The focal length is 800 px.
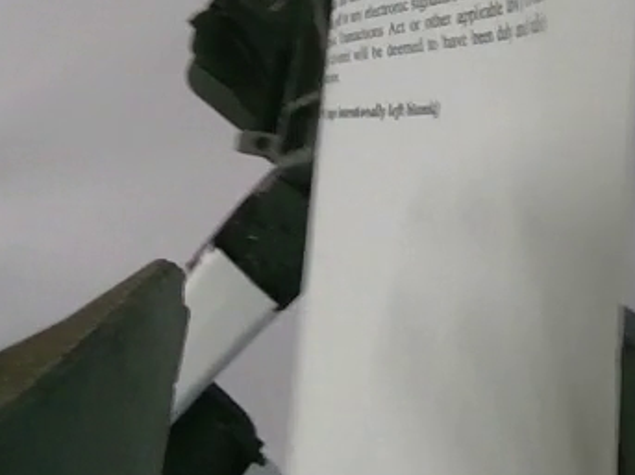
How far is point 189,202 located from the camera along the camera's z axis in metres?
0.90

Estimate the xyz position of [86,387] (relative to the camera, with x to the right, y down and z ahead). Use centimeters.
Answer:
(-2.5, 1.6, 9.1)

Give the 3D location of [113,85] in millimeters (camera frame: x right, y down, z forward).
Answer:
(-229, -172, 900)

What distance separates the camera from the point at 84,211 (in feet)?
3.03

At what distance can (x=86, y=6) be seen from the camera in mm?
896

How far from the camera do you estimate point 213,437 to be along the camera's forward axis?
572 millimetres

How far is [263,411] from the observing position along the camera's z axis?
90.4cm

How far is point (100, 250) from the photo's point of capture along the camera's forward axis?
92.6cm

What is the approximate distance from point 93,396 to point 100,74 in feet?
2.84

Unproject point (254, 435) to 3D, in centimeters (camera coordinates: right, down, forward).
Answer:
(-4.5, 14.3, 59.3)

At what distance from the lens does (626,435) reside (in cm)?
8.4

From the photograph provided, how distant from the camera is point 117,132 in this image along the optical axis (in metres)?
0.91

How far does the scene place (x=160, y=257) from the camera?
91.1 cm
